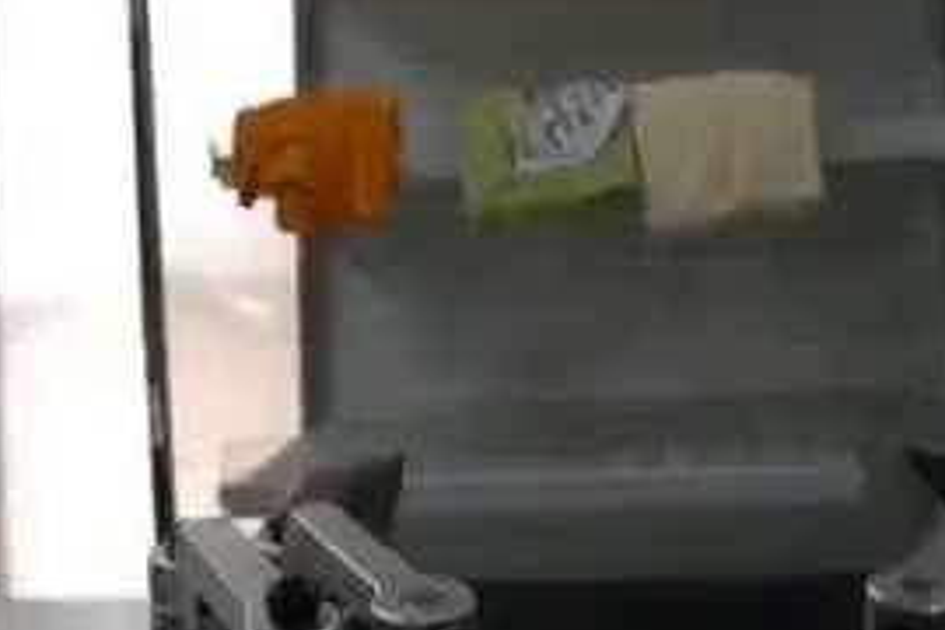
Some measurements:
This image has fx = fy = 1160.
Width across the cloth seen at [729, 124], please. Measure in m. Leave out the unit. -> 0.19
